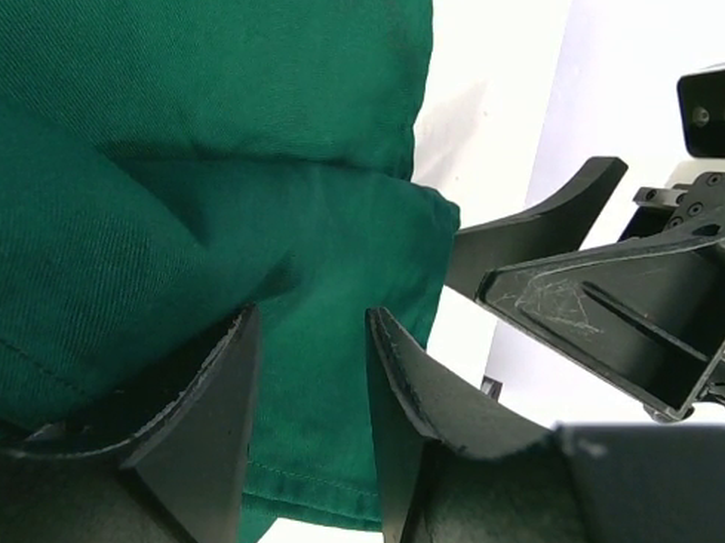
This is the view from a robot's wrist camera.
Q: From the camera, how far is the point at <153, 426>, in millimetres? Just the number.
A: 74
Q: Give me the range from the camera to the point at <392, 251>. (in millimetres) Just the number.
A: 231
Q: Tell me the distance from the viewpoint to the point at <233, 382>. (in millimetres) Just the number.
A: 106
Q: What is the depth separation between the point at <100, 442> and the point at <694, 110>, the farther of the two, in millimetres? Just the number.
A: 216
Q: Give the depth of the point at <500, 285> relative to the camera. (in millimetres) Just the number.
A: 202
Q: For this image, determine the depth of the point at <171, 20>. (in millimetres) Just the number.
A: 132
